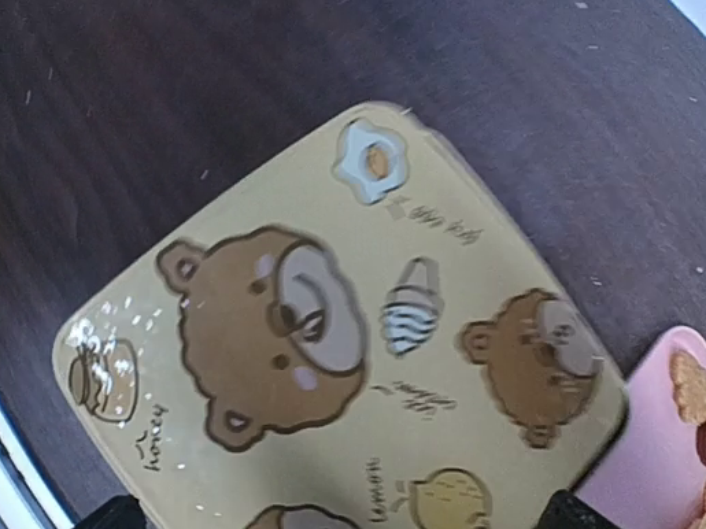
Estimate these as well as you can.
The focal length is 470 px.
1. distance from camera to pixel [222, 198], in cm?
17.8 centimetres from the camera.
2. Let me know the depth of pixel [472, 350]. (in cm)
Somewhere near 17.8 centimetres.
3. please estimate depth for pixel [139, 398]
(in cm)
15.5 centimetres or so.
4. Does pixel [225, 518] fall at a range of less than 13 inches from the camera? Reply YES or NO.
YES
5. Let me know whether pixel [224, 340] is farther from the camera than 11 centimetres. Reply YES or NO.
YES
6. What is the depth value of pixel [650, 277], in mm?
277 millimetres or so.
